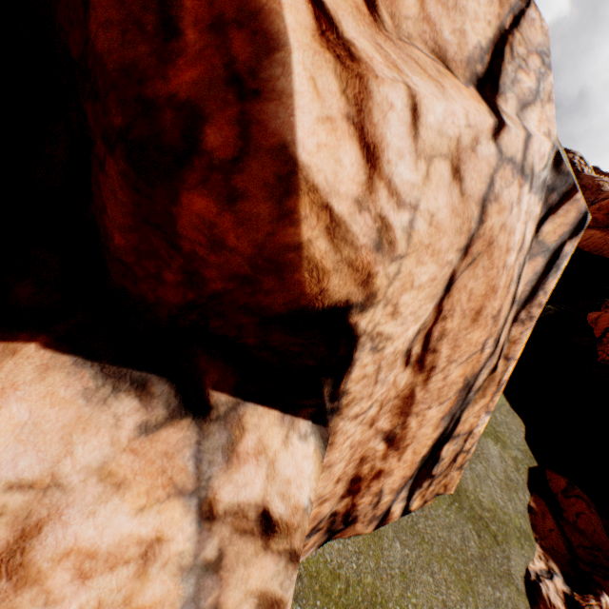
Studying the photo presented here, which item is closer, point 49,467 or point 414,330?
point 49,467

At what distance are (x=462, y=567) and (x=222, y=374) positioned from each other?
8.82m

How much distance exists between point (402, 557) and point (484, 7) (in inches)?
368

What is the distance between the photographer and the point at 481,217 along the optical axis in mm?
3232

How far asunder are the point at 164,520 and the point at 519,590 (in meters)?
10.6

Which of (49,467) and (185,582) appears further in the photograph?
(185,582)

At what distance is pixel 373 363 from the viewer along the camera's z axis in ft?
9.84

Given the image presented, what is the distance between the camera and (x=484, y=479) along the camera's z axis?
9.62 metres

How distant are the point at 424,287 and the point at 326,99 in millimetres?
1943

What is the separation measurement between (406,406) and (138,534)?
3718 mm

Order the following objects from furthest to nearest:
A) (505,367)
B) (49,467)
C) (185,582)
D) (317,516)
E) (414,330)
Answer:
(505,367)
(317,516)
(414,330)
(185,582)
(49,467)

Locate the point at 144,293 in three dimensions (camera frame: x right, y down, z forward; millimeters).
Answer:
(-1124, -77, 2135)

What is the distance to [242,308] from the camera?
2094mm

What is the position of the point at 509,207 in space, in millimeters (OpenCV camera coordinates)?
(2499, -1177, 3711)

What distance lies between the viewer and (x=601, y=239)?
1048 inches

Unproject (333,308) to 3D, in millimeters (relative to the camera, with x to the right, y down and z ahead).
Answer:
(206, 30, 2156)

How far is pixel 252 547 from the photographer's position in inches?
84.4

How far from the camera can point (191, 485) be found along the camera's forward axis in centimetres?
205

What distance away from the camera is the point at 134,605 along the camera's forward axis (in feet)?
5.71

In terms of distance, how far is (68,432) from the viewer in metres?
1.79

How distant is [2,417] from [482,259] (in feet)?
14.8

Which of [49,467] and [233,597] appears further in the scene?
[233,597]

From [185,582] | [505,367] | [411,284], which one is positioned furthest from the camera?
[505,367]
